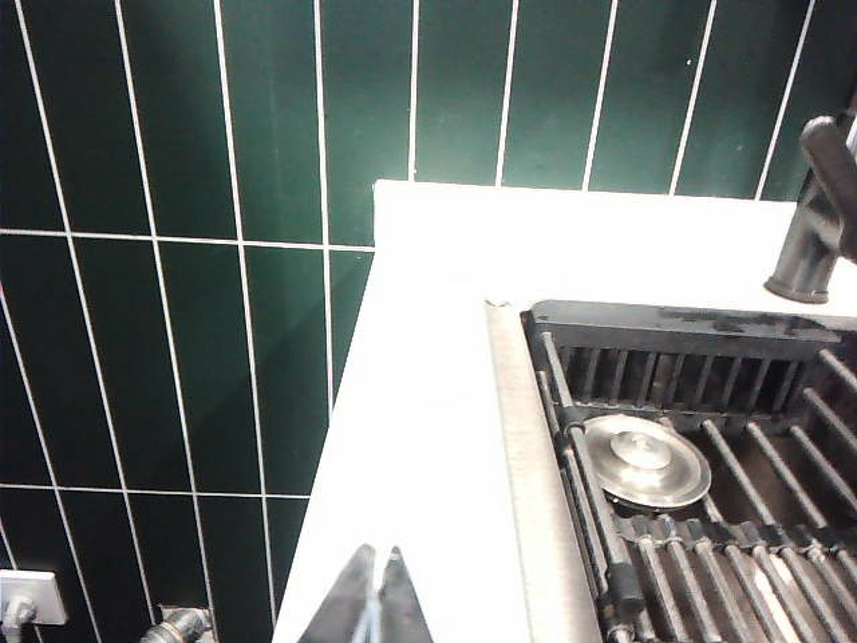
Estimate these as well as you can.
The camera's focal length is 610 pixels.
(1) Exercise: find the lateral displacement from the fingertips to the dark slatted rack at (761, 532). Give it in centimetres.
Solution: right by 19.2
(2) Is the round steel drain cover at (647, 460) leftward or rightward of the gripper?
Solution: right
(3) Would the gripper still be short of the round steel drain cover at (647, 460) after advancing 50 centimeters in the direction it points? Yes or no?
Solution: no
